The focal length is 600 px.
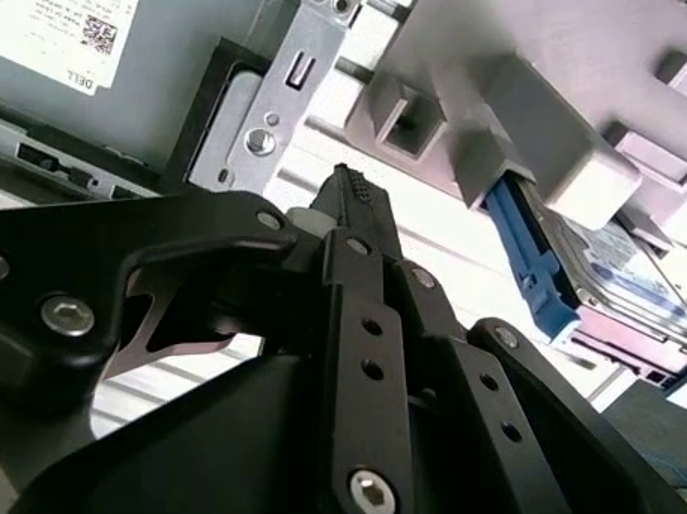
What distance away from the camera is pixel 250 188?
0.20m

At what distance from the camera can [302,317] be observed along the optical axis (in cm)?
11.1

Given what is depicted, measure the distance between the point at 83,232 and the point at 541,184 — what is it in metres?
0.20

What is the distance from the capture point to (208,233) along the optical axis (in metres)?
0.10

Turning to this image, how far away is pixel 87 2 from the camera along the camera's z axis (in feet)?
0.58

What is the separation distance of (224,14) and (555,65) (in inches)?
8.96

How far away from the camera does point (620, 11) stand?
0.33m

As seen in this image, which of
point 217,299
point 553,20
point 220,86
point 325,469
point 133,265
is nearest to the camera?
point 325,469

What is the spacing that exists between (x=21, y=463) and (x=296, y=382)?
37 millimetres

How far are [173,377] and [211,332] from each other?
0.40 m

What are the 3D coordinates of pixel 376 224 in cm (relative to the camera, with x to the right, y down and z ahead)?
(0.7, -0.7, 13.6)

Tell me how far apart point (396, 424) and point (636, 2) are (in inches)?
12.99

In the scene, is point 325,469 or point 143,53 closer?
point 325,469

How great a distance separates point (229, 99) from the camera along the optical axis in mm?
184

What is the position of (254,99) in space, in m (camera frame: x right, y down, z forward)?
(-0.028, -0.049, 0.183)

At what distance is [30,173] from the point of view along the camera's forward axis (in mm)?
197

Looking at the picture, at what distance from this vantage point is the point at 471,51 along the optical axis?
1.107 feet

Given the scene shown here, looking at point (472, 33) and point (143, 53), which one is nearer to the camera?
point (143, 53)

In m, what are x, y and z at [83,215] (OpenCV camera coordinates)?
(-0.040, -0.006, 0.090)

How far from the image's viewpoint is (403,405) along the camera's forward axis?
0.08 metres

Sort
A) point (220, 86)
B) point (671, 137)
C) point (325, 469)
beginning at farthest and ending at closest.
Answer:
1. point (671, 137)
2. point (220, 86)
3. point (325, 469)

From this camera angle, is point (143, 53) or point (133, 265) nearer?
point (133, 265)

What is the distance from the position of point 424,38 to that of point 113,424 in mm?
395
